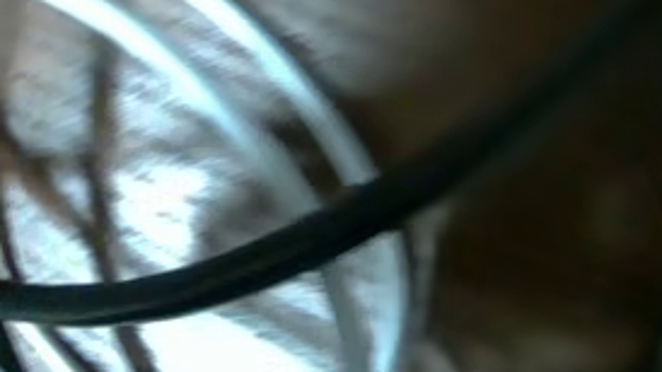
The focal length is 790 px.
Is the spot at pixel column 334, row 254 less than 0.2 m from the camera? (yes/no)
Yes
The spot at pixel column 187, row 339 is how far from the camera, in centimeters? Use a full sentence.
The spot at pixel column 187, row 339 lies at roughly 12.0 cm from the camera.
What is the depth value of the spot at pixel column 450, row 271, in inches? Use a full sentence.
The depth of the spot at pixel column 450, row 271 is 4.3 in.
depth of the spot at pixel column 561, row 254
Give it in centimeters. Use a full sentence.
Along the camera's viewing axis, the spot at pixel column 561, row 254 is 10.5 cm out.
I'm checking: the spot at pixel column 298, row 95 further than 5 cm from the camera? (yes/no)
Yes
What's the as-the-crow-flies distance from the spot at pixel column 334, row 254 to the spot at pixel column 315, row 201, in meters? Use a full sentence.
A string stretched from the spot at pixel column 334, row 254 to the spot at pixel column 315, row 201 would measure 0.010 m.
